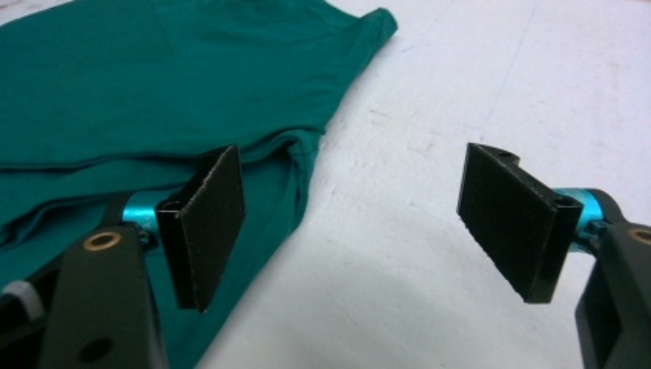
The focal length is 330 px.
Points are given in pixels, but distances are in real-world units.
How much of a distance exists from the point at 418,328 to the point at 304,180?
8.3 centimetres

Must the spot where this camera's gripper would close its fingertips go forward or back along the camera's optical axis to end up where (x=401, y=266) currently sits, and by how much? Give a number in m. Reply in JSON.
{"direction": "forward", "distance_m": 0.024}

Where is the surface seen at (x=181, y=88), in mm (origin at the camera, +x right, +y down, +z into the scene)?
(-100, -67, 232)

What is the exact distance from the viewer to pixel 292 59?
0.820 ft

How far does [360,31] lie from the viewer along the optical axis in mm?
264

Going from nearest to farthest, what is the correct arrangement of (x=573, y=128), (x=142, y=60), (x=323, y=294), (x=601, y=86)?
(x=323, y=294)
(x=573, y=128)
(x=601, y=86)
(x=142, y=60)

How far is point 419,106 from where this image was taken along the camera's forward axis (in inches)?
8.23

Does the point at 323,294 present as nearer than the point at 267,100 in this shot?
Yes

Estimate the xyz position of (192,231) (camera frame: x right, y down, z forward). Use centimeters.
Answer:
(-3.0, 1.1, 7.5)

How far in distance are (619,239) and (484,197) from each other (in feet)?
0.110

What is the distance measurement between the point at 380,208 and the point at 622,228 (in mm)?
95

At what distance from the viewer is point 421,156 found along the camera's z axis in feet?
0.586

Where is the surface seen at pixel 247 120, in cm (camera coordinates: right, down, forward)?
(-4.7, -3.8, 20.2)

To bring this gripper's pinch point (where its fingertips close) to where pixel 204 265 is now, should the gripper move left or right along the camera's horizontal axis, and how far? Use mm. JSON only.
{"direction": "left", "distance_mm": 38}

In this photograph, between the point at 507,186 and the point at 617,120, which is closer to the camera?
the point at 507,186

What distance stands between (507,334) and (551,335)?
15 mm

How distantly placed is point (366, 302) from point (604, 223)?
7.9 cm

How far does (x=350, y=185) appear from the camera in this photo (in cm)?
16.8

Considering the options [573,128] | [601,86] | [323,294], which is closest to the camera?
[323,294]

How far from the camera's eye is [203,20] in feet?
0.969

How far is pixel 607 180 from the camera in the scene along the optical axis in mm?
159

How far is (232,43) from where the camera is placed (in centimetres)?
27.1

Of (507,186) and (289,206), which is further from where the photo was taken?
(289,206)

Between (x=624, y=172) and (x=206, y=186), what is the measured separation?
0.193 metres

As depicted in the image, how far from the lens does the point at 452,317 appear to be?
12.1 centimetres

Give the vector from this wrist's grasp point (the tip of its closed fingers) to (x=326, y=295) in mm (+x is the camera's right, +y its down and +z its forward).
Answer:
(-8, 37, 17)

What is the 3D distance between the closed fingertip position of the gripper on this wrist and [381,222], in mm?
44
